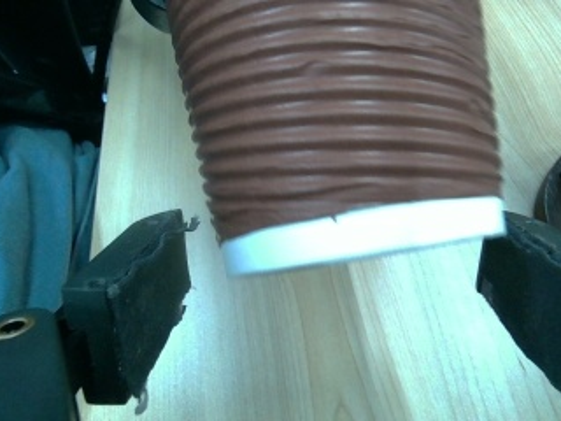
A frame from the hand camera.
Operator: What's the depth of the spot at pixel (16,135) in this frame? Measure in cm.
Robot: 28.4 cm
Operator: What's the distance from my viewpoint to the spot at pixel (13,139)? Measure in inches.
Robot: 11.0 in
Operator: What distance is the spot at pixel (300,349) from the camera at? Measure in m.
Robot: 0.179 m
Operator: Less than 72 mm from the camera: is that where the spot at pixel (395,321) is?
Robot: no
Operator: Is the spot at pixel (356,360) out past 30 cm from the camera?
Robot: no
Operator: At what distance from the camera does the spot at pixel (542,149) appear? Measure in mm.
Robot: 203 mm
